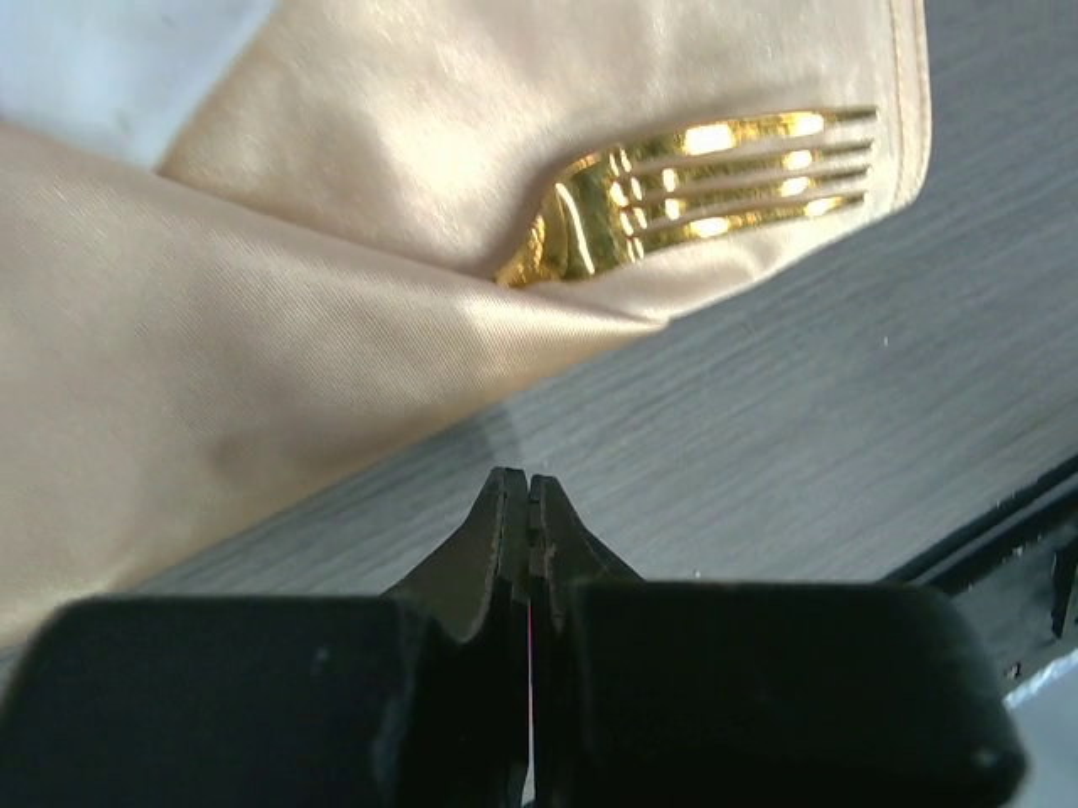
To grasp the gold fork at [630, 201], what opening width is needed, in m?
That'd be about 0.023 metres.
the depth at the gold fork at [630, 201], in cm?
It's about 13.8 centimetres away.
